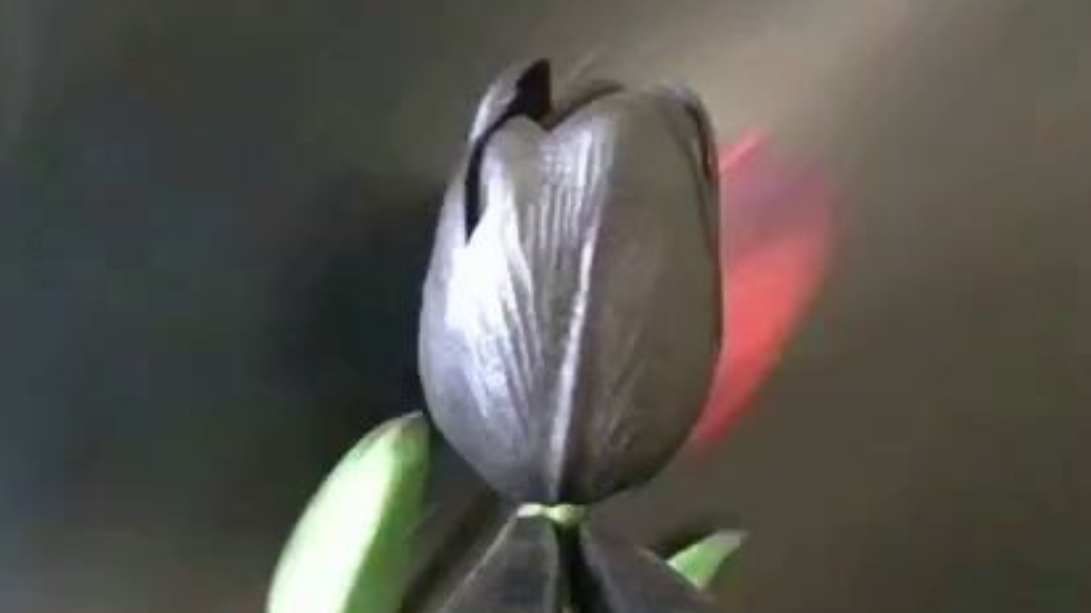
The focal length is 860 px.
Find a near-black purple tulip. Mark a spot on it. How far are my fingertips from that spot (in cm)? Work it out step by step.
Where the fingertips would meet: at (571, 564), depth ~ 11.0 cm
Near-black purple tulip: at (571, 289), depth ~ 8.5 cm
Forward = object depth - fingertip depth = 8.5 - 11.0 = -2.5 cm
Right of the fingertips ~ -0.2 cm
Down from the fingertips ~ -3.1 cm
Straight-line distance = sqrt(forward**2 + right**2 + down**2) = sqrt((-2.5)**2 + (-0.2)**2 + (-3.1)**2) = 4.0 cm
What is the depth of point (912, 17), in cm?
14.6
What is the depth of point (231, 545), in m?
0.140
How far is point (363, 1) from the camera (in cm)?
13.1
